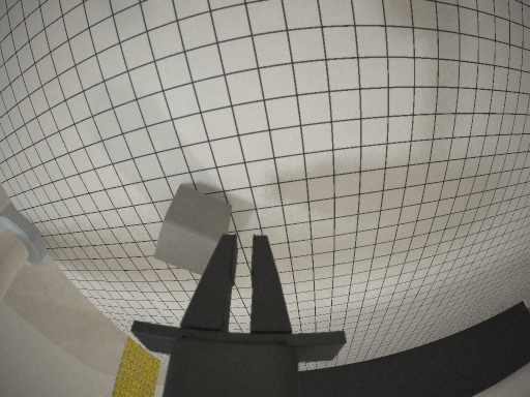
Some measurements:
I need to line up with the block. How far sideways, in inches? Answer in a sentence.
The off-center distance of the block from the gripper centerline is 1.4 inches left.
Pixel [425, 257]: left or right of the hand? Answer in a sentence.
Relative to my fingers, pixel [425, 257] is on my right.
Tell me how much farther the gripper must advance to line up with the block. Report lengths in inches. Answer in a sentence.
The approach depth from the fingertips to the block is about 0.6 inches.
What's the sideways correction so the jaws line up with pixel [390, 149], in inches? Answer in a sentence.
The lateral move that lines the hand up with pixel [390, 149] is 4.2 inches right.
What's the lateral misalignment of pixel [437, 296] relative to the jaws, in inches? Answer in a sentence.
The side-to-side move that centers the gripper on pixel [437, 296] is 10.8 inches right.
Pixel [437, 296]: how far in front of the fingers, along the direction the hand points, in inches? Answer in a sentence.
The approach depth from the fingertips to pixel [437, 296] is about 2.4 inches.
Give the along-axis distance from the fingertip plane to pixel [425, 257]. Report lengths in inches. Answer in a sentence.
Counting only the direction the gripper points, pixel [425, 257] is ahead of the jaw tips by 2.4 inches.
